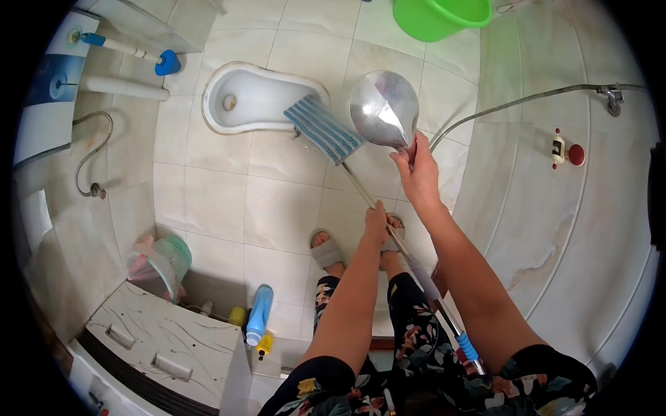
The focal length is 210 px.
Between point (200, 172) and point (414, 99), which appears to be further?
point (200, 172)

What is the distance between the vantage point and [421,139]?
0.351 metres

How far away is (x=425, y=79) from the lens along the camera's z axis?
29.43 inches

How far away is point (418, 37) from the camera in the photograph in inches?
26.94

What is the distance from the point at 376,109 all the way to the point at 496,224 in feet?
2.181

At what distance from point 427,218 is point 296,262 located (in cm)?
70.9

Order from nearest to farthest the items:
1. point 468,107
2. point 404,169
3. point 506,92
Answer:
point 404,169
point 506,92
point 468,107

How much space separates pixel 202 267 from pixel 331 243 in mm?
664

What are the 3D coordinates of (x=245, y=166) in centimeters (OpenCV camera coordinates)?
(-36.4, -11.8, 77.8)

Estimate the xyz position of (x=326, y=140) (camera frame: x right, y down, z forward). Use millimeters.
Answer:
(-39, -176, 645)

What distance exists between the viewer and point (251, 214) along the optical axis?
838 millimetres

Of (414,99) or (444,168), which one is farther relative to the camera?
(444,168)

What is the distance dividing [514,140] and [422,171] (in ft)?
1.919

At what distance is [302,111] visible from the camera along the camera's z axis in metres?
0.750

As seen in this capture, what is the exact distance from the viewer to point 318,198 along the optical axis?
2.796 feet

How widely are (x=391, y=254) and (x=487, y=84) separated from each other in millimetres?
907

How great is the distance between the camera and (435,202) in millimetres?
344

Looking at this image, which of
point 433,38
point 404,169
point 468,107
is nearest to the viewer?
point 404,169

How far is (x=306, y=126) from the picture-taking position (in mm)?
700

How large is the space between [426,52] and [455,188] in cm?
63.9

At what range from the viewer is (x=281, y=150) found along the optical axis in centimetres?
78.4

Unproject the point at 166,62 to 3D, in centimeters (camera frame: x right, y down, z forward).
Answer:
(-65.1, -50.9, 48.5)

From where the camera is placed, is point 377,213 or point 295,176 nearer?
point 377,213
